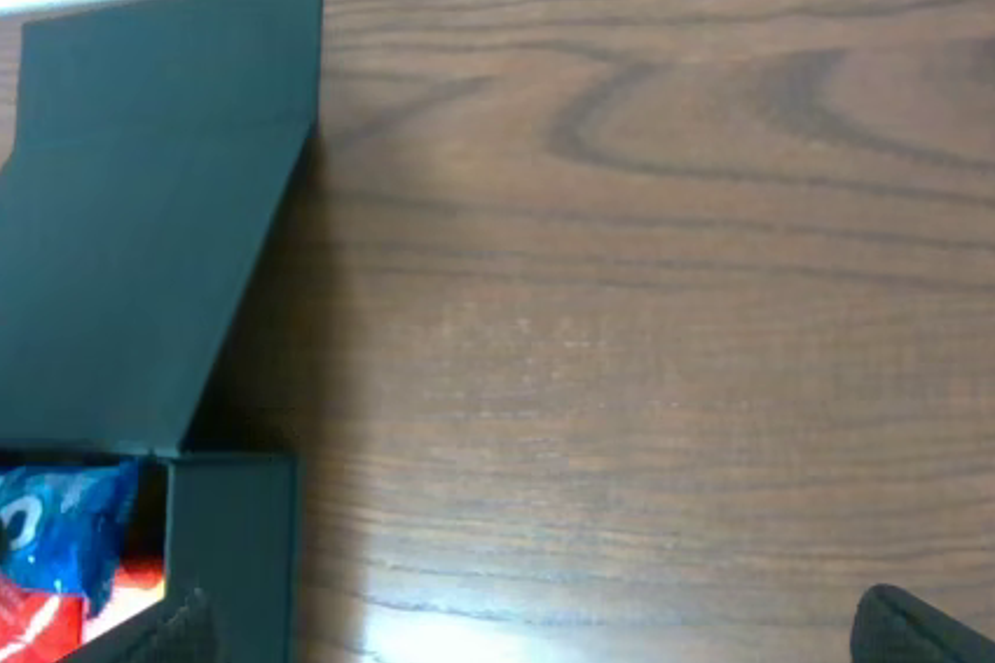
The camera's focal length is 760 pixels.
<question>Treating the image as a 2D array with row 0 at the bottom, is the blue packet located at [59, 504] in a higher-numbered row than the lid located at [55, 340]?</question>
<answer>no</answer>
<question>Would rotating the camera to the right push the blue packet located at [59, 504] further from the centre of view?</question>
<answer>yes</answer>
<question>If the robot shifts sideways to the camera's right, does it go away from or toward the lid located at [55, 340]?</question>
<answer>away from</answer>
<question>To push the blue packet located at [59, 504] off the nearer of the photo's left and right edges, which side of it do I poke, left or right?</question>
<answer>right</answer>
